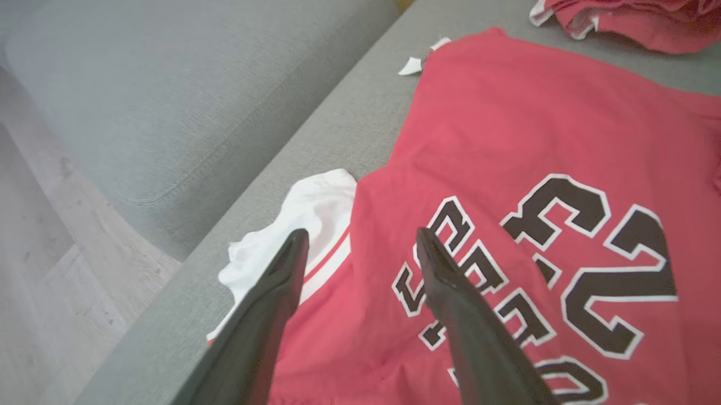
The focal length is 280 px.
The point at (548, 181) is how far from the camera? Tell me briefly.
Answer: 6.6 inches from the camera.
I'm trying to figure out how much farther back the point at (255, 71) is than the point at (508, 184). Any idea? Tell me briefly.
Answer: 8.2 inches, approximately.
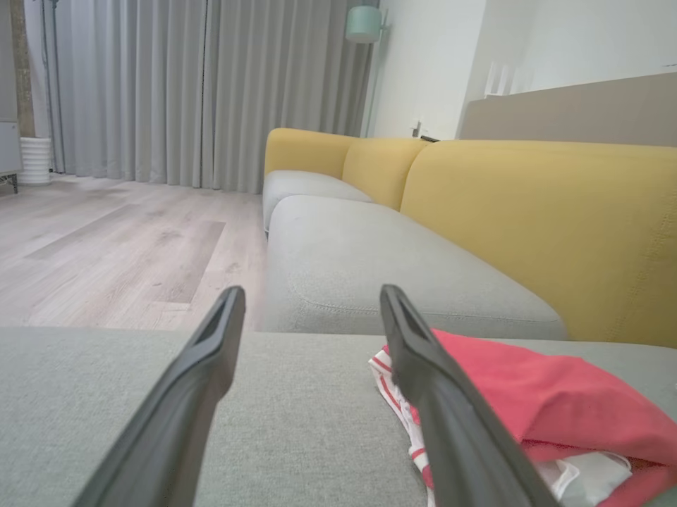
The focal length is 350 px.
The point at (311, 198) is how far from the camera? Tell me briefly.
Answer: 55.9 inches from the camera.
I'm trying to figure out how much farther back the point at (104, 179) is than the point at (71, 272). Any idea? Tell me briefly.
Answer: 71.4 inches, approximately.
